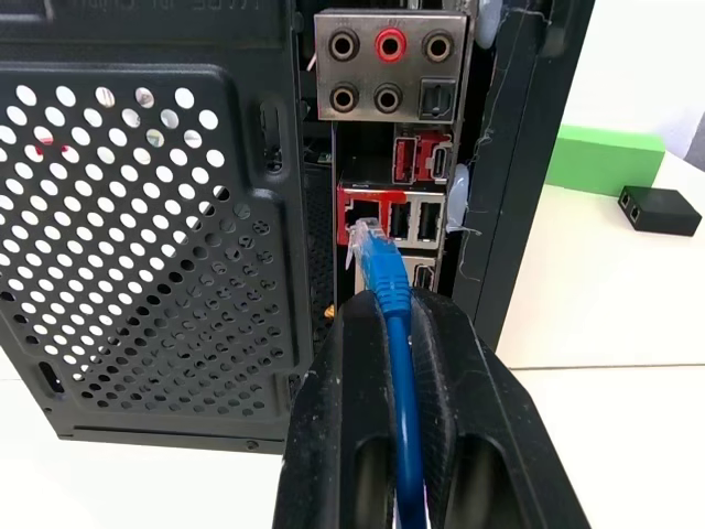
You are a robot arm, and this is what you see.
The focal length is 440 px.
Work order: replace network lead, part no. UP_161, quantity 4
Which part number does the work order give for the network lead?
UP_161
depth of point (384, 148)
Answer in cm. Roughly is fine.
Somewhere near 14 cm.
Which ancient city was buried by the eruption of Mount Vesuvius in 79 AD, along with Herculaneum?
Pompeii
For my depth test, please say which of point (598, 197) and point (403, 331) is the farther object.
Point (598, 197) lies farther out.
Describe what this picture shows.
A black gripper holds a blue network cable near the ports on the back of a black computer case, with a green block and a small black box on the white surface to the right.
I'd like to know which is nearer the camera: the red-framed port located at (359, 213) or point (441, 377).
It looks like point (441, 377) is nearer.
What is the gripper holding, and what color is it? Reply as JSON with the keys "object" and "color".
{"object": "cable", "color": "blue"}
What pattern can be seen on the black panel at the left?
The panel has a grid of round ventilation holes.
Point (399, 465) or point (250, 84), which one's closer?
It's point (399, 465).
